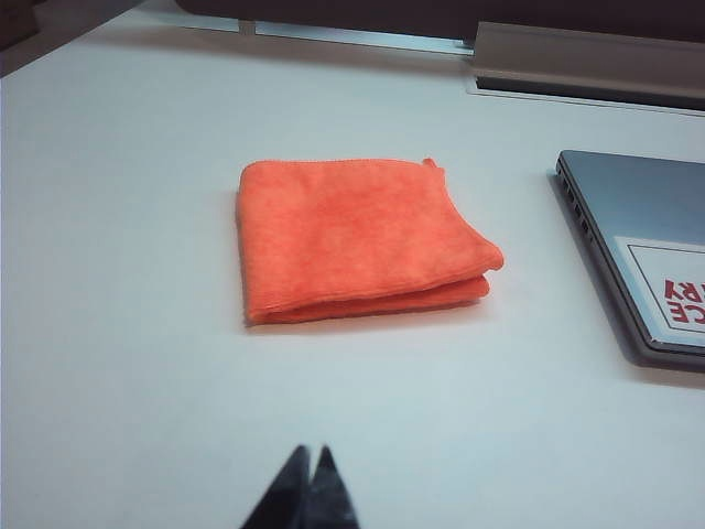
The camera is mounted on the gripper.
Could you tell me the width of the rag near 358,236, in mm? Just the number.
152

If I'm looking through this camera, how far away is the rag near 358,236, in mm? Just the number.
316

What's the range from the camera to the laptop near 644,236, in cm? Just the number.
33.8

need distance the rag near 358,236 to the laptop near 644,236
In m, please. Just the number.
0.194

